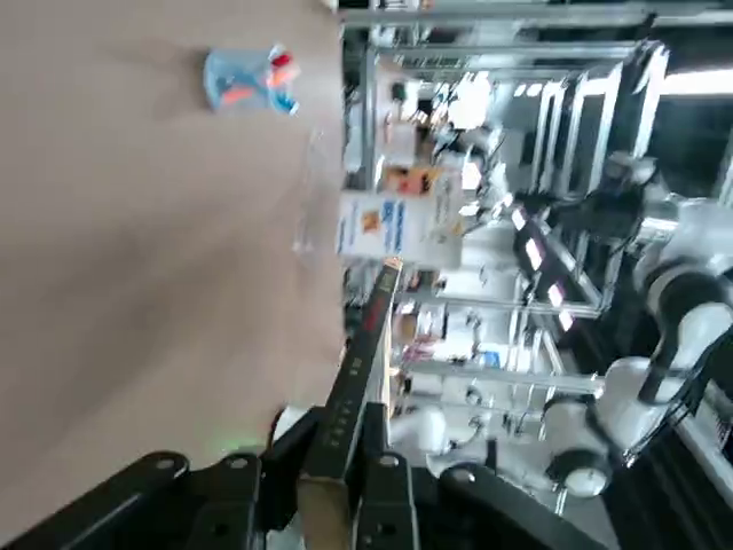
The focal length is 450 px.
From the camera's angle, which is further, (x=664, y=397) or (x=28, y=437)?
(x=664, y=397)

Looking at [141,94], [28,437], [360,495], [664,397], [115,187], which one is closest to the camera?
[360,495]

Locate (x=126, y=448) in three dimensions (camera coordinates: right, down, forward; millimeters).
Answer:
(-289, 200, 526)

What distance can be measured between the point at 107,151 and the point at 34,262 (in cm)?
14.4

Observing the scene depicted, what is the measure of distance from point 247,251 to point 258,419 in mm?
359

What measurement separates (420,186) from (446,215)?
0.115m

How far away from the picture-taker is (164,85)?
551mm

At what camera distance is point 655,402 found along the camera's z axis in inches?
29.72

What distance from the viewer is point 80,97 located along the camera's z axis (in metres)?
0.428

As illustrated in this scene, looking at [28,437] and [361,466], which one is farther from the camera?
[28,437]

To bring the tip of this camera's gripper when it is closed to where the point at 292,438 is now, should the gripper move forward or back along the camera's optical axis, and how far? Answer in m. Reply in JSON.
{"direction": "back", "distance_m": 0.033}

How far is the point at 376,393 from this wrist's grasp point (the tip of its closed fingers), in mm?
20

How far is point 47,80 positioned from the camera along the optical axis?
0.393m

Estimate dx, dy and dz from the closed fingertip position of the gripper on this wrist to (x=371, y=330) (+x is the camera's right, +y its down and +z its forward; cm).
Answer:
(1.0, -3.0, 2.9)

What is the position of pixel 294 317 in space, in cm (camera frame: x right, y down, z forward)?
(-18.5, 9.2, 112.1)

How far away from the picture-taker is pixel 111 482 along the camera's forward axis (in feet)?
0.310

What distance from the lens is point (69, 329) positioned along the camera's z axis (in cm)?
43.3

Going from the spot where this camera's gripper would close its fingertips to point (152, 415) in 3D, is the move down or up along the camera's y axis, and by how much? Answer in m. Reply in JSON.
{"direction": "down", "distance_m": 0.123}

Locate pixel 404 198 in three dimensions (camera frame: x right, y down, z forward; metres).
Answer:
(0.095, -0.216, 1.163)

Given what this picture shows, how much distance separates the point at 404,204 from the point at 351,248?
0.184 m

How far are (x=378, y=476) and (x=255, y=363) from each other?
0.839m

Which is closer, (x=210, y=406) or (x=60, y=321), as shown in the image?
(x=60, y=321)

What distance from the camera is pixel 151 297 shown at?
55.5 cm

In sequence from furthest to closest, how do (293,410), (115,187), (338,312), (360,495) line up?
(338,312), (293,410), (115,187), (360,495)

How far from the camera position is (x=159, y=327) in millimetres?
575

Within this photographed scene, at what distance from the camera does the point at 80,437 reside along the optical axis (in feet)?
1.494

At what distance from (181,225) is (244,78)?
0.756ft
